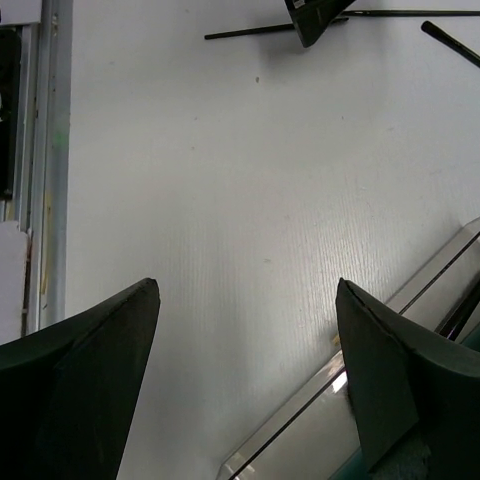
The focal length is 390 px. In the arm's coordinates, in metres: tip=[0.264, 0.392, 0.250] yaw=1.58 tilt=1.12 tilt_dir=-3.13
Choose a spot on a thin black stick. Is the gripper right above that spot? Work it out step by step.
Thin black stick: at (428, 27)
Spot straight below the gripper: (258, 320)
Offset right in the image: about 0.186 m
Offset up in the image: about 0.318 m
Image right, in the arm's axes = (cos(yaw), sin(yaw)) = (cos(1.58), sin(1.58)) = (-0.009, 1.000)
Image up, in the arm's axes = (-sin(yaw), cos(yaw)) = (-1.000, -0.009)
Move = offset right * image right + offset up * image up = 0.186 * (-0.009, 1.000) + 0.318 * (-1.000, -0.009) = (-0.320, 0.183) m
Goal = tip + move = (0.264, 0.392) + (-0.320, 0.183) = (-0.056, 0.575) m
Length of the move = sqrt((-0.320)^2 + 0.183^2) = 0.369 m
Lined up (within 0.02 m)? 0.369 >= 0.02, so no
